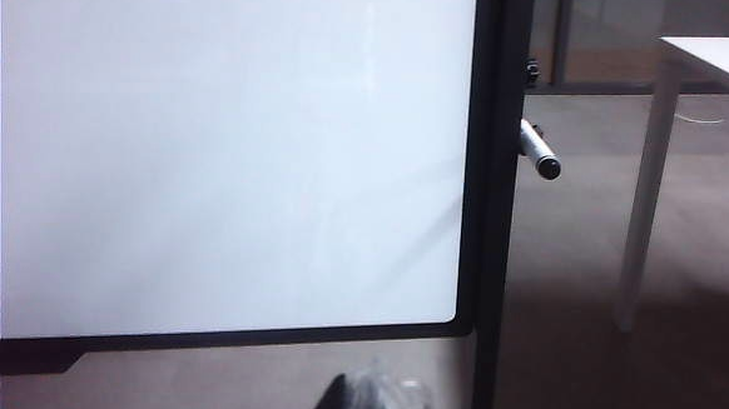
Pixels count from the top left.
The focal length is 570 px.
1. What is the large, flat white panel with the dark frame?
It appears to be a whiteboard.
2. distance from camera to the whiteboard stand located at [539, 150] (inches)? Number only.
15
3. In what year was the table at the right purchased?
The photo does not show when the table was purchased, so I cannot tell.
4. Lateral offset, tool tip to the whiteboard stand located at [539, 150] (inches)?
right: 4
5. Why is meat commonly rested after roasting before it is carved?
Resting helps the meat retain more of its juices when it is carved.
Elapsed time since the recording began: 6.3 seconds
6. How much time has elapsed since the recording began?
6.3 seconds
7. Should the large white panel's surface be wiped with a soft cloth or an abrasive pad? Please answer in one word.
Soft
